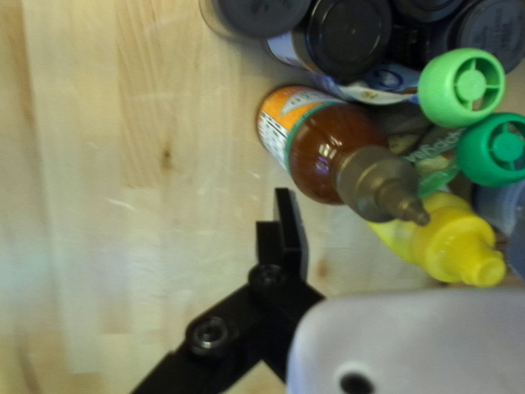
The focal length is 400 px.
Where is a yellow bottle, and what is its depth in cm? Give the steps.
Position in the image: (448, 246)
Edge pixels: (420, 266), (473, 212)
Apparent size = √((473 − 420)² + (266 − 212)²) = 76 px
Real size ≈ 3.9 cm
Distance = focal length × real size ÷ apparent size = 400 × 3.9 ÷ 76 = 20.5 cm
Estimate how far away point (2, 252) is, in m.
0.310
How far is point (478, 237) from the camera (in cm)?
20.6
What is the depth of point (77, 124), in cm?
28.3
